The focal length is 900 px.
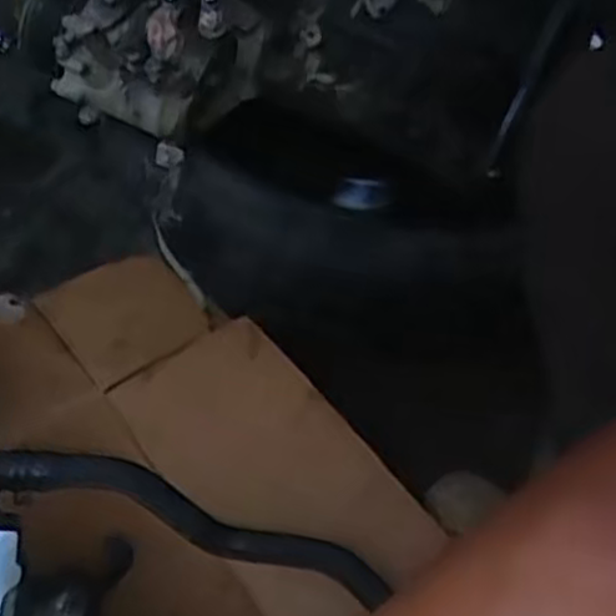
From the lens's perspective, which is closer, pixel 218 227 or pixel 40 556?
pixel 40 556

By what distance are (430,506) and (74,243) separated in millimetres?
497

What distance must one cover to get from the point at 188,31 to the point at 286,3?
16.9cm

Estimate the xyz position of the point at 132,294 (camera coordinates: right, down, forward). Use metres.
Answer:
(-0.177, -0.013, 0.897)

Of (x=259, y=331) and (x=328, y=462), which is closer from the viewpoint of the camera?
(x=328, y=462)

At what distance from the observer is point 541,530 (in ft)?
0.988

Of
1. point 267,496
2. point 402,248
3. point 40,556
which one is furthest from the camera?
point 402,248

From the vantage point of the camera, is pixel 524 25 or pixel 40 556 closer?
pixel 40 556

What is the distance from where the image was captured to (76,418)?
32.66 inches

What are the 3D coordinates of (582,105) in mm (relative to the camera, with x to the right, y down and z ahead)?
(333, -246, 1102)

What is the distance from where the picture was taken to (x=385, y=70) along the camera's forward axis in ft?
3.128

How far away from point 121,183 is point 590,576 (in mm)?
803

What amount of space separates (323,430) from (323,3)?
1.484 feet

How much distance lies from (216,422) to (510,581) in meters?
0.545

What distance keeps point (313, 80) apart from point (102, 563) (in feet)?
1.848

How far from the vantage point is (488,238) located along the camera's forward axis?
2.974 ft

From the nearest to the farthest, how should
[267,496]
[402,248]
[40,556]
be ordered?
[40,556] → [267,496] → [402,248]

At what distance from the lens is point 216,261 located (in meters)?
0.886

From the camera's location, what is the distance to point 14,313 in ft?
2.931

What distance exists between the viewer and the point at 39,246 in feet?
3.258

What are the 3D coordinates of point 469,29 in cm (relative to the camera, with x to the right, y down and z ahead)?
(16.7, -29.0, 93.5)

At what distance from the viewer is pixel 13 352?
0.863 m

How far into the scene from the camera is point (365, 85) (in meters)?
0.958
